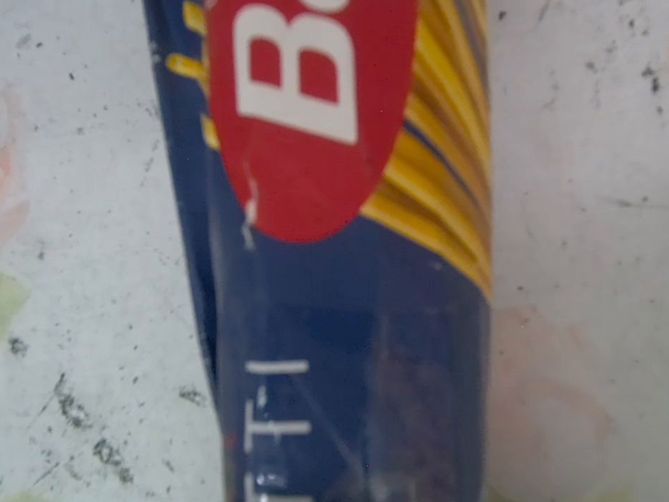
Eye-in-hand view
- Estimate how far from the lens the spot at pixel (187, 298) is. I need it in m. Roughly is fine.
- about 0.12 m
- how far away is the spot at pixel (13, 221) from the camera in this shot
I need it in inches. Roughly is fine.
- about 5 in
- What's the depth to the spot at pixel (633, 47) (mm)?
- about 108 mm
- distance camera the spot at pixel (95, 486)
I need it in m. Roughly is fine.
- about 0.12 m
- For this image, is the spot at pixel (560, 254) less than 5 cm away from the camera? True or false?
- false
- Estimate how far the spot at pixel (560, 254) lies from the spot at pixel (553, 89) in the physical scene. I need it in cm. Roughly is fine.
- about 4 cm
